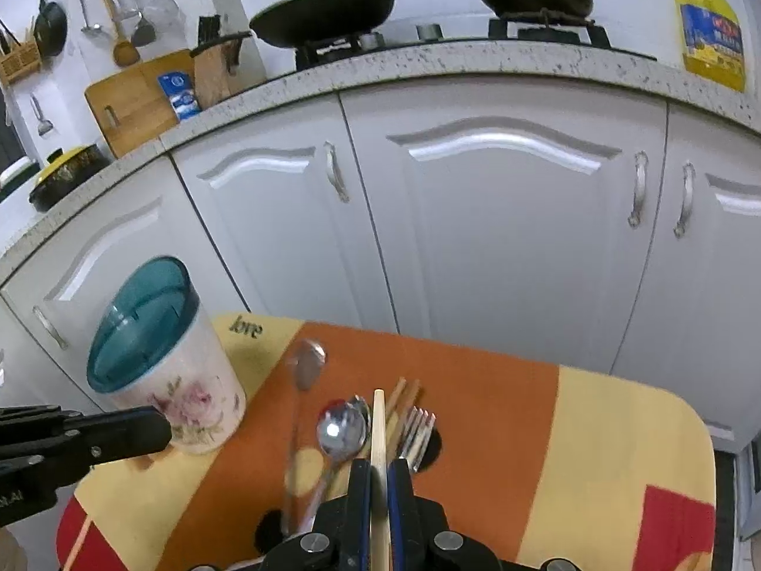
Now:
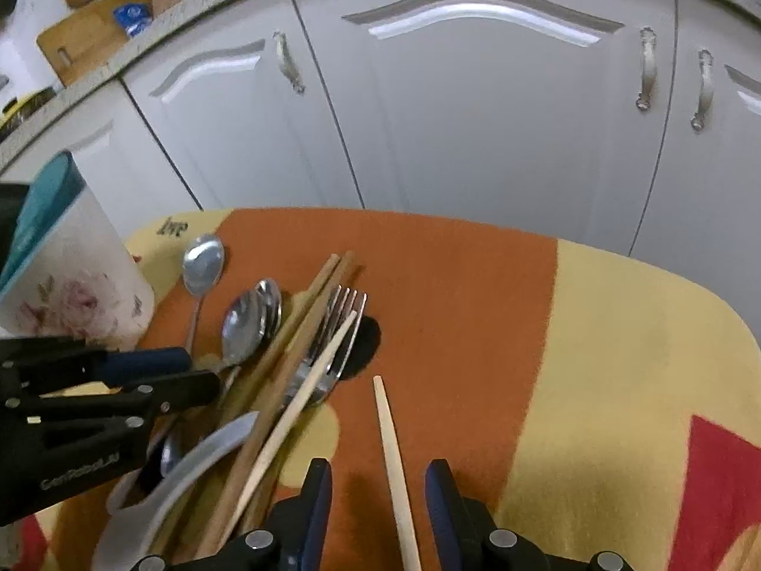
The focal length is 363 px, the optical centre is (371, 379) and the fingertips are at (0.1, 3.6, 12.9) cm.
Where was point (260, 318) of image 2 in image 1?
[360, 428]
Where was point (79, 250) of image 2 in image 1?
[201, 356]
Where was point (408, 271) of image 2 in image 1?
[457, 394]
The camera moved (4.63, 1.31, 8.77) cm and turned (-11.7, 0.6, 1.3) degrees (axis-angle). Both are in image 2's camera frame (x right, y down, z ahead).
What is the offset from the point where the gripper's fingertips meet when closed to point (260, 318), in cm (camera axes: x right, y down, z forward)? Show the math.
In image 1: (360, 428)
Lens distortion: small
Corrected for the turn = (360, 428) rotated by (11.7, -0.6, -1.3) degrees = (357, 354)
Parallax in x = 357 - 260 = 97 px
Pixels from centre = 357 - 371 = -14 px
Depth = (focal length * move right - pixels from centre * move ahead) / parallax = (363 * 4.63 - (-14) * 8.77) / 97 = (1680.69 - (-122.78)) / 97 = 1803.47 / 97 = 18.6 cm
Right of the camera ≈ -5.9 cm
Down from the camera ≈ -3.2 cm
From the fingertips = (right, down, depth) - fingertips = (-5.9, -3.2, 18.6) - (0.1, 3.6, 12.9) = (-6.0, -6.8, 5.7) cm
Between the fingers? no
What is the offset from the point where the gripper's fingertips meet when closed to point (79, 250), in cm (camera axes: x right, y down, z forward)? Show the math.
In image 1: (201, 356)
Lens distortion: too large to triangulate
Depth by eye ≈ 15.9 cm
Right of the camera ≈ -18.0 cm
Down from the camera ≈ -8.0 cm
From the fingertips = (right, down, depth) - fingertips = (-18.0, -8.0, 15.9) - (0.1, 3.6, 12.9) = (-18.1, -11.6, 3.0) cm
Between the fingers? no
